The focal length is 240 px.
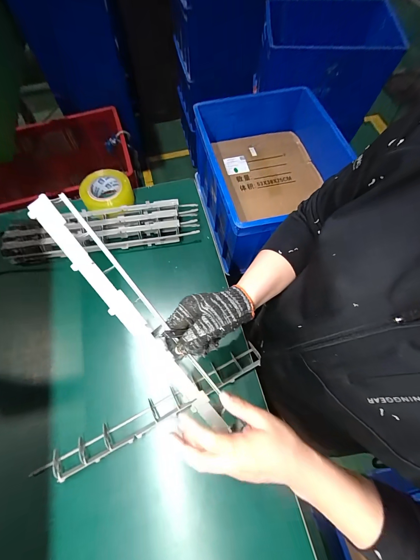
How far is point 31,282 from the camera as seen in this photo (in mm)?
565

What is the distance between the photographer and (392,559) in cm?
23.3

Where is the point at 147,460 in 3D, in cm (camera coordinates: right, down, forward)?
(-11.5, 33.3, 42.9)

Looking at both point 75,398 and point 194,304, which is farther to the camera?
point 75,398

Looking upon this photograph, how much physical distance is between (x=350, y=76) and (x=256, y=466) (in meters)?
1.406

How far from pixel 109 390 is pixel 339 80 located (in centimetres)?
139.7

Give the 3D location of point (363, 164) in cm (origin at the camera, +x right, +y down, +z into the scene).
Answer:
(16.9, -12.7, 28.6)

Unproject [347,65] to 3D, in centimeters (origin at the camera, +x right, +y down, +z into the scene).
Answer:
(53.7, -84.1, 102.3)

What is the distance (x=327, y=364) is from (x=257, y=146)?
2.944 ft

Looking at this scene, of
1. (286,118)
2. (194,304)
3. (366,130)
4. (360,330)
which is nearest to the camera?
(360,330)

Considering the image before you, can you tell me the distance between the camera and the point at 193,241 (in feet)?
2.064

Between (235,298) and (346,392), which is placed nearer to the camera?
(346,392)

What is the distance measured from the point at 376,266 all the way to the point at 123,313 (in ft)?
0.813

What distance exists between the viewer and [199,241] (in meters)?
0.630

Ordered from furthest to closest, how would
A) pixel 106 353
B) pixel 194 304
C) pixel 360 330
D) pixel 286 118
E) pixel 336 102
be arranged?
pixel 336 102
pixel 286 118
pixel 106 353
pixel 194 304
pixel 360 330

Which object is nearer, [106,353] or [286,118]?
[106,353]

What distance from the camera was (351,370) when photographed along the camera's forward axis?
230 mm

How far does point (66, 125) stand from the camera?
51.50 inches

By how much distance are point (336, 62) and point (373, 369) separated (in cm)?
127.2

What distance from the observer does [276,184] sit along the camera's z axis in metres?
0.866

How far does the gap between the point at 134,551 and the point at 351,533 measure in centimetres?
34.5

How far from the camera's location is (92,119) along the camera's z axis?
4.078 ft

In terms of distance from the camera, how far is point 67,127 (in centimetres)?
132.1
